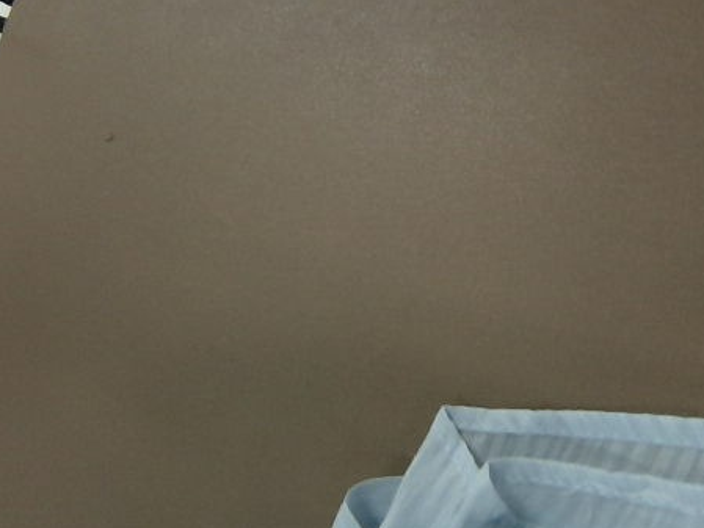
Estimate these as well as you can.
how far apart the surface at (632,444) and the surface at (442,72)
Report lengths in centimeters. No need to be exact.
13 centimeters
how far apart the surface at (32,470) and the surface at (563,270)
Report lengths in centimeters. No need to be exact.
21 centimeters
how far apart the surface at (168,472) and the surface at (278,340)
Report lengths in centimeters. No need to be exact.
6 centimeters
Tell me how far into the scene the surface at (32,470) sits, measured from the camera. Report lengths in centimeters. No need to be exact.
29 centimeters
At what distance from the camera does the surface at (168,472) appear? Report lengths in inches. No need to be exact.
10 inches
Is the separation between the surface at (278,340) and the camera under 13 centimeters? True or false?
False
